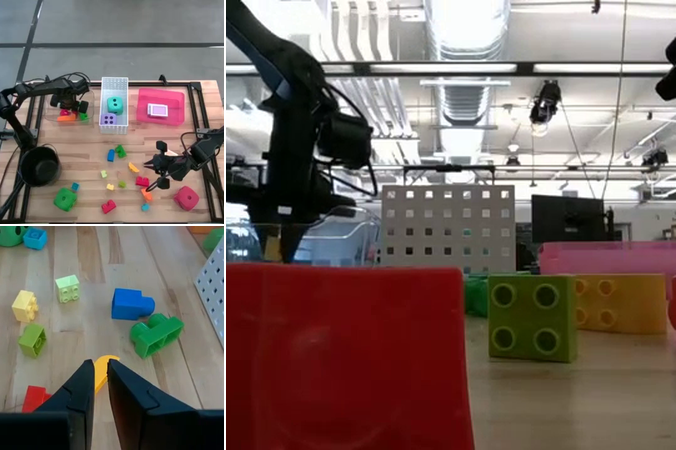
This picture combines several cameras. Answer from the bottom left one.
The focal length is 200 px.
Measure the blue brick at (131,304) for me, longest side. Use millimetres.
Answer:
61 millimetres
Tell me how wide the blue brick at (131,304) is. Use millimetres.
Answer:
43 millimetres
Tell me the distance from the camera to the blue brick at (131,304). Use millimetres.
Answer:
277 millimetres
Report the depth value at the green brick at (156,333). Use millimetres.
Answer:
252 millimetres
